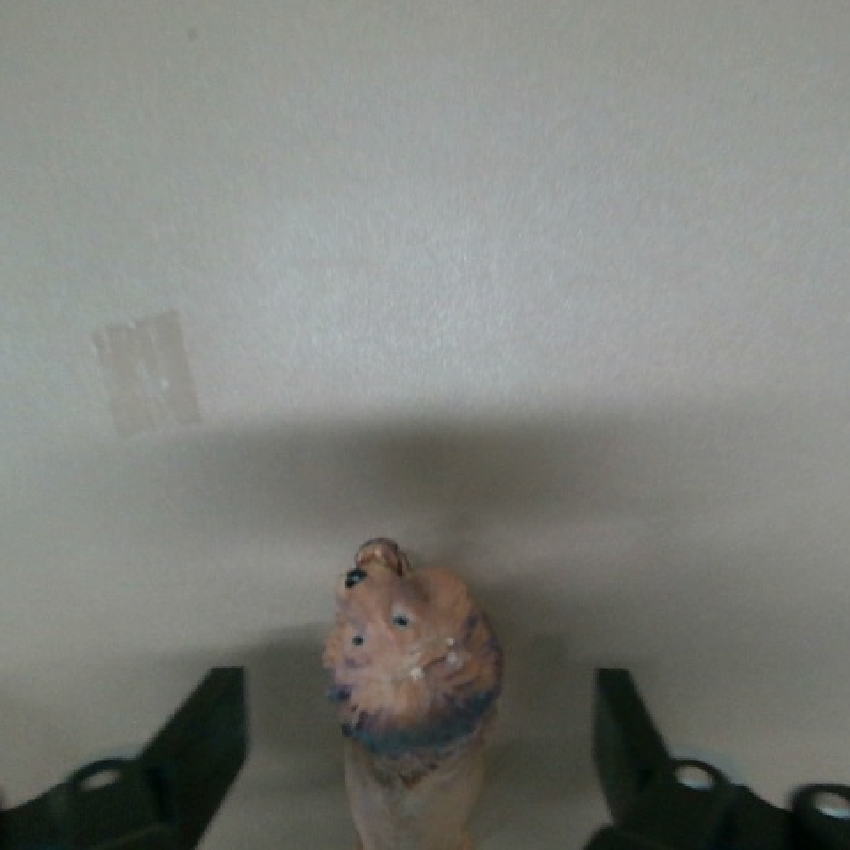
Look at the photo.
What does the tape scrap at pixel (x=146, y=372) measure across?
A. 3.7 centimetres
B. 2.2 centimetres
B.
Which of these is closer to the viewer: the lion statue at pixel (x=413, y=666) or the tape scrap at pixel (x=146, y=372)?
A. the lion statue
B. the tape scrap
A.
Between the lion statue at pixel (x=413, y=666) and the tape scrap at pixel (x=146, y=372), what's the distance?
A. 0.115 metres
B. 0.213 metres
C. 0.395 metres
A.
